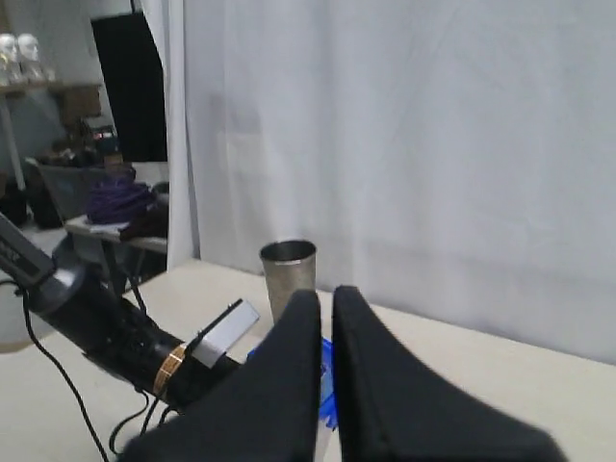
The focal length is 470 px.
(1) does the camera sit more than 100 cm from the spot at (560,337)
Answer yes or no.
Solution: No.
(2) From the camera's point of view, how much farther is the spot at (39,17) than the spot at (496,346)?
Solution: It's 263.8 cm deeper.
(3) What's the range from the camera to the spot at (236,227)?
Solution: Roughly 101.6 cm from the viewpoint.
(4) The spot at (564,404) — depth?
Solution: The depth is 60.2 cm.
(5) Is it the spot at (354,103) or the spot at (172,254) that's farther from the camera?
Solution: That's the spot at (172,254).
